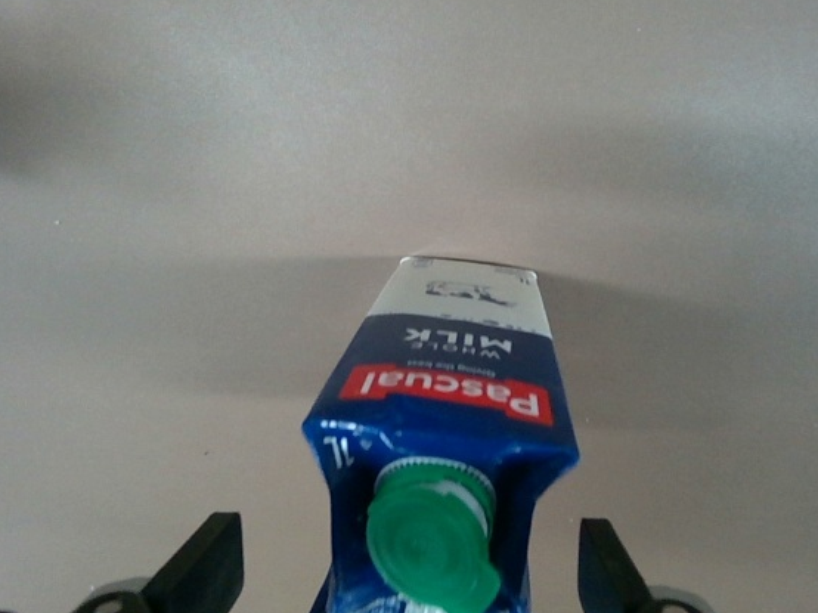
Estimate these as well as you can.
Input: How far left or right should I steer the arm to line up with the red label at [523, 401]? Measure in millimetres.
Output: right by 31 mm
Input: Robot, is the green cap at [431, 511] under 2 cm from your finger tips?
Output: nope
